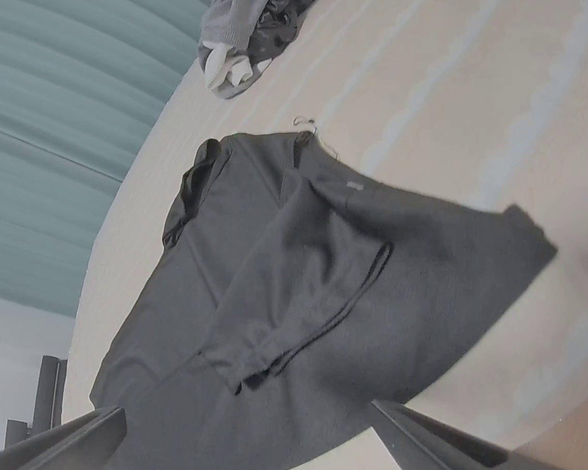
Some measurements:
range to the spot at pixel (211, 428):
16.8 centimetres
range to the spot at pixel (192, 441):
17.4 centimetres
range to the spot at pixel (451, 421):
9.1 centimetres
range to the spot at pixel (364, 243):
14.9 centimetres
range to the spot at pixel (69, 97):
111.0 centimetres
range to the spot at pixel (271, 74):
35.6 centimetres
